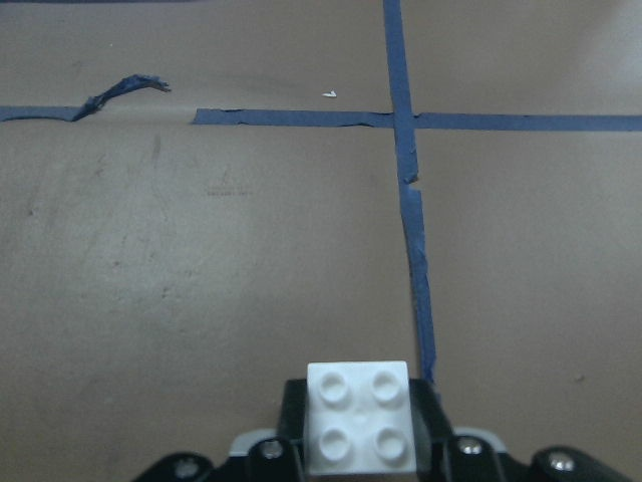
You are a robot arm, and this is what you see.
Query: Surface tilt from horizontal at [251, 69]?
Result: 0°
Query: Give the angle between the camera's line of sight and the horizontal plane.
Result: 63°
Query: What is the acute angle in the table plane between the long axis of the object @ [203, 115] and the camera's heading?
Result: 90°
